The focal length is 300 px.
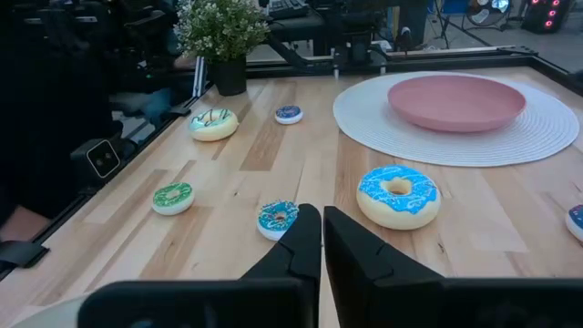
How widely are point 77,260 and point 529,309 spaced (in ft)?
1.214

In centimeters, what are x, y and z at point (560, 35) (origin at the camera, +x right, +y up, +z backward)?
(288.8, 142.6, -318.0)

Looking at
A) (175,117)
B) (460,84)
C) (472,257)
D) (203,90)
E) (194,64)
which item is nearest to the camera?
(472,257)

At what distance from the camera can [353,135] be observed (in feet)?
1.490

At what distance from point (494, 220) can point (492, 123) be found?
0.169m

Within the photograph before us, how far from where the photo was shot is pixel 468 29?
3.676 m

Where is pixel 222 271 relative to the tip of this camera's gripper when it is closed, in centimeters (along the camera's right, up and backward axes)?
(-7.4, -7.7, -16.3)

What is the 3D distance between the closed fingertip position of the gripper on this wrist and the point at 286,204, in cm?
20.9

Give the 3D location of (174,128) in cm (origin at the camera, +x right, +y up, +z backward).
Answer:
(-21.5, 7.2, -54.2)

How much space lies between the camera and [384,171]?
0.325 metres

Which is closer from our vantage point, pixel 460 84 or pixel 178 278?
pixel 178 278

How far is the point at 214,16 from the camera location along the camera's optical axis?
0.534 meters

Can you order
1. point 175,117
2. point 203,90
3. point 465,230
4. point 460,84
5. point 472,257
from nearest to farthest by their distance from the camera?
point 472,257
point 465,230
point 460,84
point 175,117
point 203,90

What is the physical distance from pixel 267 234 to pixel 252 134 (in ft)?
0.788

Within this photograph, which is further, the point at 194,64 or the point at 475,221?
the point at 194,64

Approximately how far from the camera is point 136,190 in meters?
0.390

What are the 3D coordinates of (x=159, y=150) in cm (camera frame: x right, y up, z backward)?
(-21.2, 2.7, -47.5)

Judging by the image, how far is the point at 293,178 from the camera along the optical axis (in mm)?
381

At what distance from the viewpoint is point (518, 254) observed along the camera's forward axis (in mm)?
256

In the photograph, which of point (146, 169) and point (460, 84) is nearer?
point (146, 169)

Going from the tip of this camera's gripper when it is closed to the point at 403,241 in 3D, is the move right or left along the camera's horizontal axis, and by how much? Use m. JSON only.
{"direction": "right", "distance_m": 0.094}

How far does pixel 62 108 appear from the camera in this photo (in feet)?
1.628

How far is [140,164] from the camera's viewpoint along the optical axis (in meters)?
0.445

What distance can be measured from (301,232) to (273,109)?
50.5cm

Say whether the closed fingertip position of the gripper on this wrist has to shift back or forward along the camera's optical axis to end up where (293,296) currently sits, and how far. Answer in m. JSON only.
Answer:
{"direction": "back", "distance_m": 0.073}

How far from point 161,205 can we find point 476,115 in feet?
1.504

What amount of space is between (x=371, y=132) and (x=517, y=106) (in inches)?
8.24
